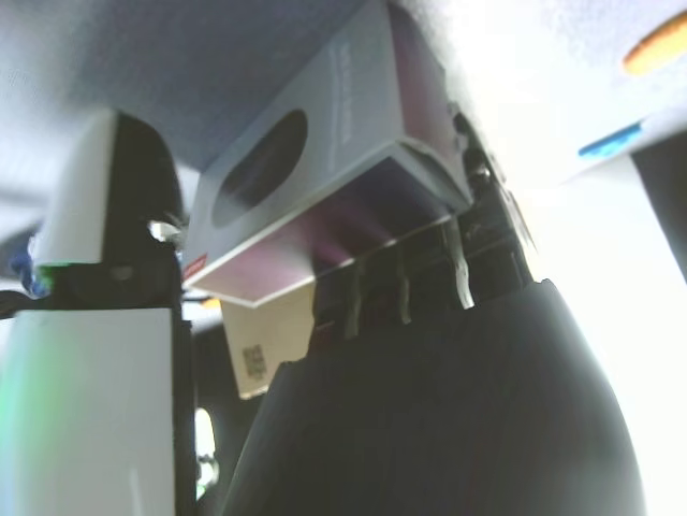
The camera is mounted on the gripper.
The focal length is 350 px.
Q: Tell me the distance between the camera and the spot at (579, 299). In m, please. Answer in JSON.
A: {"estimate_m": 0.485}
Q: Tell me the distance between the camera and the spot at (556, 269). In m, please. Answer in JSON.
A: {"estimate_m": 0.497}
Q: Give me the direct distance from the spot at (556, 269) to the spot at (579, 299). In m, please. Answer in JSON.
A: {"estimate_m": 0.050}
